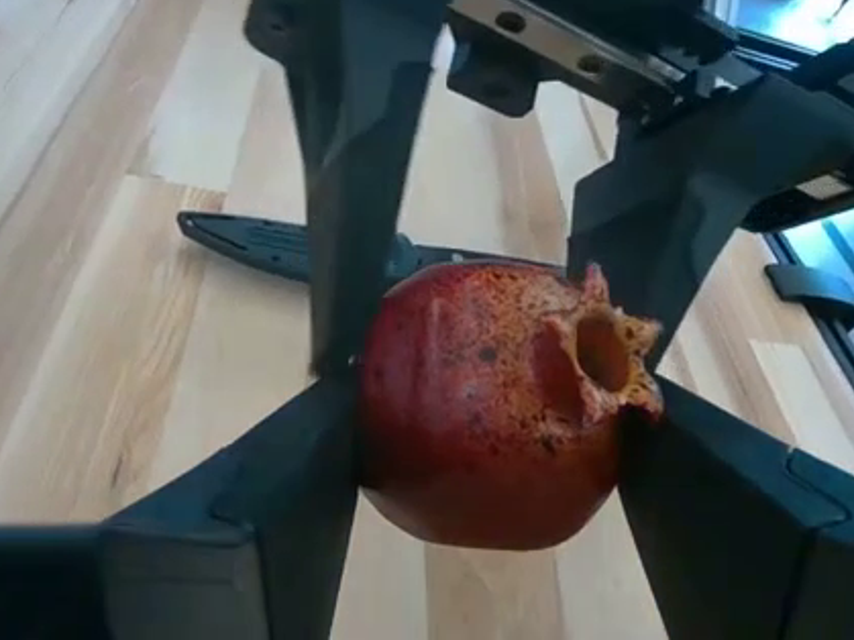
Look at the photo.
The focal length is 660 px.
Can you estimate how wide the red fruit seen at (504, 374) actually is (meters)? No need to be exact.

0.04

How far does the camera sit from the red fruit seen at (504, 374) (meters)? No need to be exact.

0.09

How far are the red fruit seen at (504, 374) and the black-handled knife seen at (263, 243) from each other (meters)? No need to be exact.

0.20

